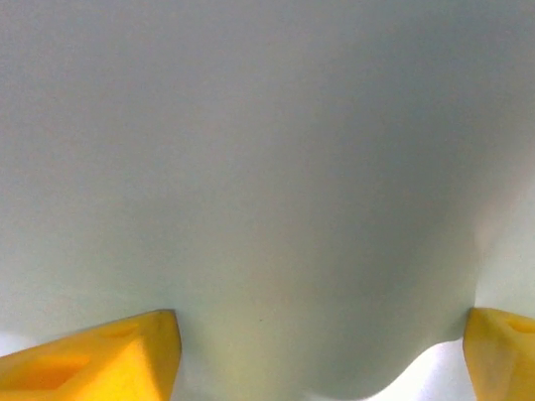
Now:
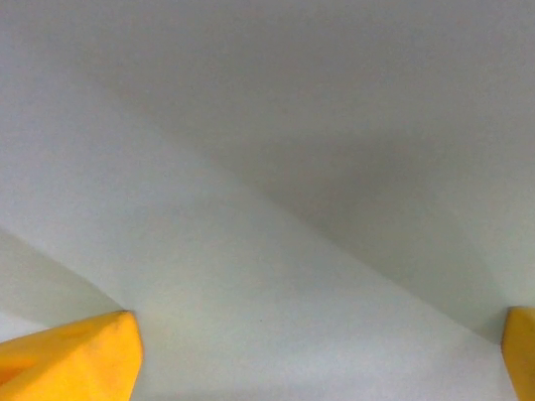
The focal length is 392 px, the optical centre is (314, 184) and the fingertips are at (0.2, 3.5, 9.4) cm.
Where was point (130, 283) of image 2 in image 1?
[168, 278]
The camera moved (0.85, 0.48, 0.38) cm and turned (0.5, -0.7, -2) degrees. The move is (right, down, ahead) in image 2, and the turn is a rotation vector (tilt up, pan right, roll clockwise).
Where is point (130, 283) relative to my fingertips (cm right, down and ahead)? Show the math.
Match in image 1: (168, 278)
Lens distortion: small
Corrected for the turn = (168, 278) rotated by (-0.5, 0.7, 2) degrees = (170, 276)
Disparity in x = 170 - 130 = 40 px
Pixels from centre = 170 - 314 = -144 px
Depth = (focal length * move right - pixels from centre * move ahead) / disparity = (392 * 0.85 - (-144) * 0.38) / 40 = (333.2 - (-54.72)) / 40 = 387.92 / 40 = 9.7 cm
Right of the camera = (x - centre x) * depth / focal length = (130 - 314) * 9.7 / 392 = -4.6 cm
Down from the camera = (y - centre y) * depth / focal length = (283 - 184) * 9.7 / 392 = 2.4 cm
From the fingertips = (right, down, depth) - fingertips = (-4.6, 2.4, 9.7) - (0.2, 3.5, 9.4) = (-4.8, -1.1, 0.3) cm
Would closing now pinch that exact spot? maybe
